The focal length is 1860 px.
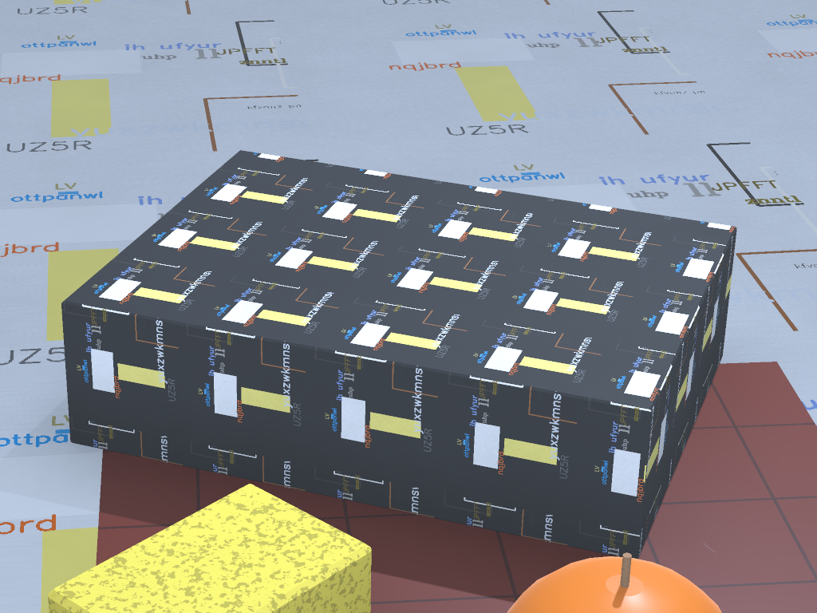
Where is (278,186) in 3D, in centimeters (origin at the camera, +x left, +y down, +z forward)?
(5.6, -5.2, 79.8)

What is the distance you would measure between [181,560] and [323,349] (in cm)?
10.8

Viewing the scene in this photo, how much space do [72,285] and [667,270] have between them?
281mm

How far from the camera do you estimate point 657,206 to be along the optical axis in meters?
0.95

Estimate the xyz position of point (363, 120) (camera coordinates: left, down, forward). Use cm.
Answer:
(2.5, -10.5, 104.6)

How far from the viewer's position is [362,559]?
0.60 metres

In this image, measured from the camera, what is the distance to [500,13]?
1.23 metres

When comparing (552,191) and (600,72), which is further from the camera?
(600,72)

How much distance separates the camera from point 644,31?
120.1 cm

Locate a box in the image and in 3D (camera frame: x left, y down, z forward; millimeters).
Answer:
[408, 346], at (0, 14, 669)

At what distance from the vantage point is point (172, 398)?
0.70 m

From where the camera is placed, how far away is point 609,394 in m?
0.64

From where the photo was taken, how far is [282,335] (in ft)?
2.21

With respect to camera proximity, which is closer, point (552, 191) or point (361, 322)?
point (361, 322)

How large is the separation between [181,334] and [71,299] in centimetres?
4.7

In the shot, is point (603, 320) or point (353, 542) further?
point (603, 320)

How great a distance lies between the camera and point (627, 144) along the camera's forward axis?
1.02 meters

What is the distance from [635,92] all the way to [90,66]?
12.82 inches
